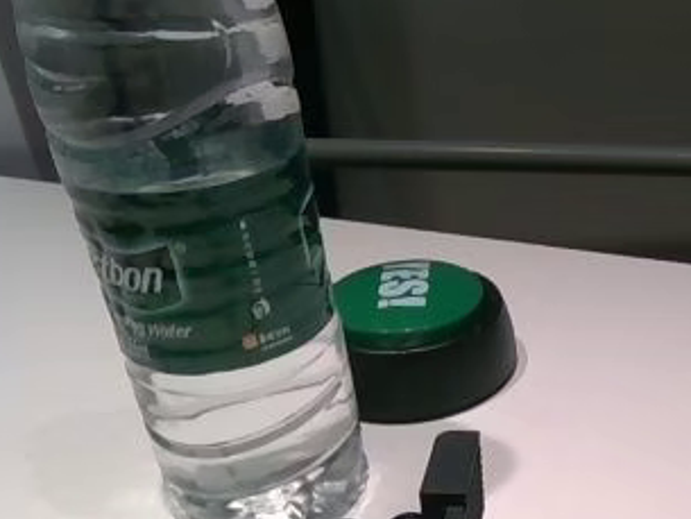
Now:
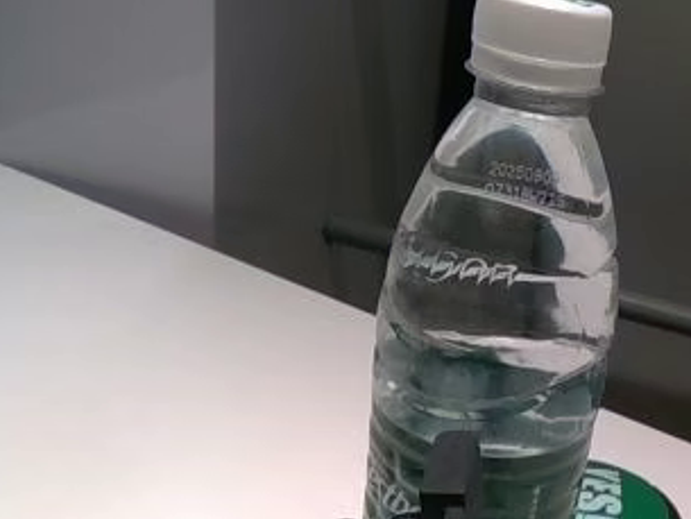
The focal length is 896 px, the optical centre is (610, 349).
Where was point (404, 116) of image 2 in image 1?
hidden
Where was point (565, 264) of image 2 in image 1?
out of view
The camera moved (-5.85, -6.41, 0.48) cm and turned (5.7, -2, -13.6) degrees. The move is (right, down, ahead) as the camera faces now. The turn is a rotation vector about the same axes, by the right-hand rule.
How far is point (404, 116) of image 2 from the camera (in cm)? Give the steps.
Same point in image 1: hidden, so can't triangulate
Depth by eye ≈ 84.9 cm
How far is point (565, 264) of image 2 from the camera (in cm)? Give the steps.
Same point in image 1: out of view, so can't triangulate
Depth by eye ≈ 20.3 cm
